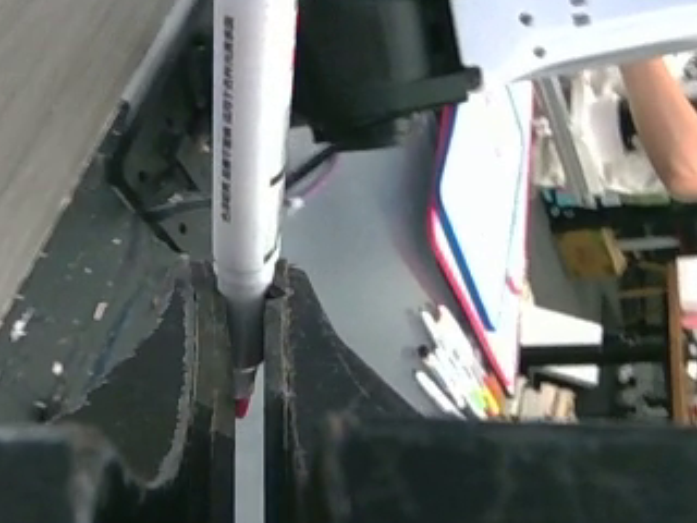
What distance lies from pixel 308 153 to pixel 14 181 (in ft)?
0.796

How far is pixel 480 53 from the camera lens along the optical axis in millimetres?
410

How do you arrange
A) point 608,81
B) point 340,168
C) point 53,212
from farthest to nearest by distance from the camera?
point 608,81 → point 340,168 → point 53,212

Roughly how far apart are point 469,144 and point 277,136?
2.539 feet

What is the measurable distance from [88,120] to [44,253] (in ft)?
0.234

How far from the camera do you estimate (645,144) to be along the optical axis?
1369 mm

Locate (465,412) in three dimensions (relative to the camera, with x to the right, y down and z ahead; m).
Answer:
(0.106, 0.139, 0.825)

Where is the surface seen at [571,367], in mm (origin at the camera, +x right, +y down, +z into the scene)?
(867, 406, 3505)

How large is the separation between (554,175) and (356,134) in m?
1.196

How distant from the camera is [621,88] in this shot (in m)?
1.455

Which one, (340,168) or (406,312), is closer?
(340,168)

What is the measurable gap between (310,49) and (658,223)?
5.633 m

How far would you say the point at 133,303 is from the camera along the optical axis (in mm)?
414

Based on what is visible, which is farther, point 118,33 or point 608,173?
point 608,173

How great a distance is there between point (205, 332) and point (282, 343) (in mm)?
10

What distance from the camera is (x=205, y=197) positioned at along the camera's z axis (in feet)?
1.526

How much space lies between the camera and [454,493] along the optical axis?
34 mm

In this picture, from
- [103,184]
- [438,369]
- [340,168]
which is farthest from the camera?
[438,369]

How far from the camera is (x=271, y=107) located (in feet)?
0.358

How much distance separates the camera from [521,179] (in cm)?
107.4

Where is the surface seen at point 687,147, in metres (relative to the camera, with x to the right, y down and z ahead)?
(0.485, -0.167, 1.268)

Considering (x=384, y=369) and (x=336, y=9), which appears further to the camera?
(x=384, y=369)

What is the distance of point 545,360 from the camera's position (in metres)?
3.397
